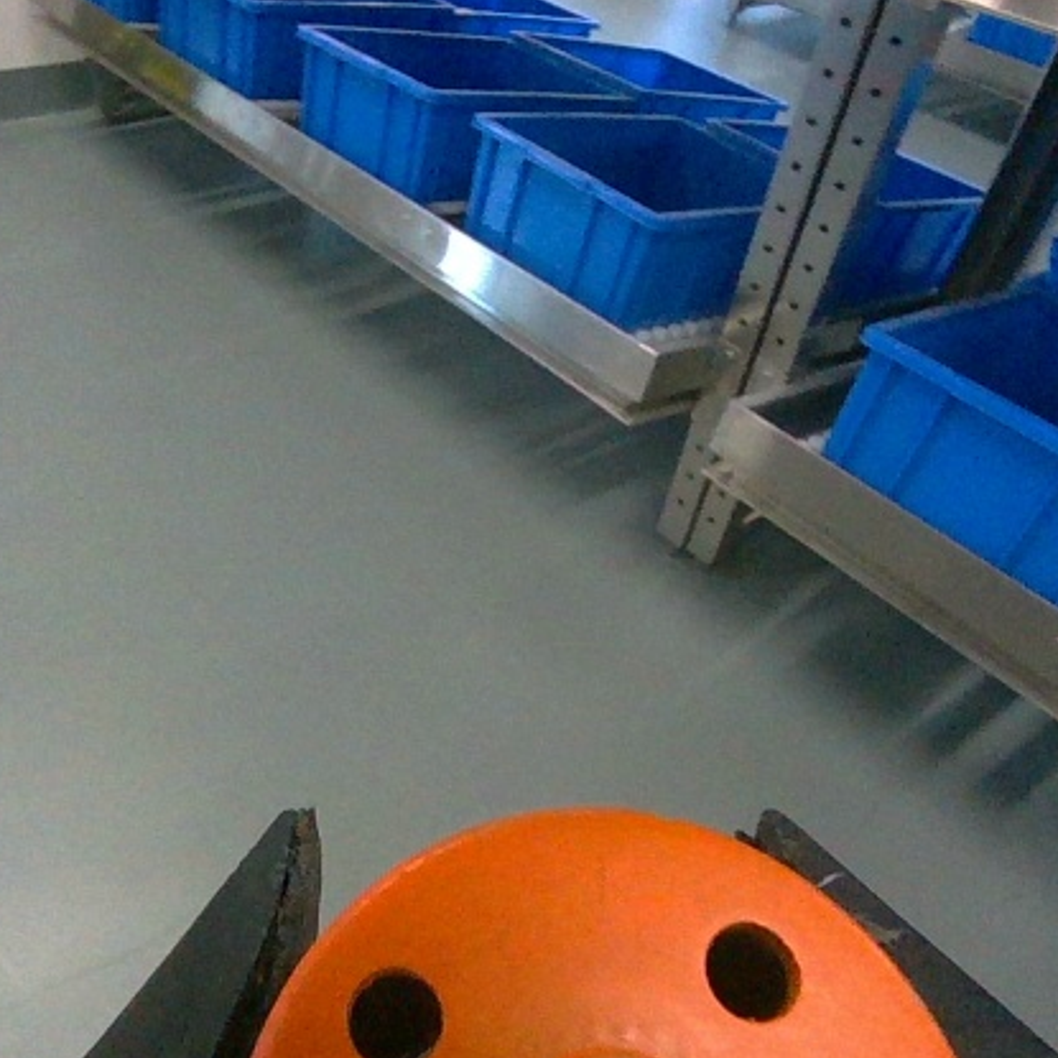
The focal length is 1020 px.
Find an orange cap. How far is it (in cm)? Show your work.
Location: (590, 1008)
Opposite edges: (276, 1009), (924, 1009)
Span in the image = 924 - 276 = 648 px
Physical span: about 4.3 cm
Depth = focal length * physical span / span in the image = 1020 * 4.3 / 648 = 6.8 cm
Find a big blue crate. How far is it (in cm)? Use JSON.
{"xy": [391, 100], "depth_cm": 158.6}
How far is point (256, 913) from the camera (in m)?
0.066
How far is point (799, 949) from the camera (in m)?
0.069
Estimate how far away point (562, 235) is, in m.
1.401
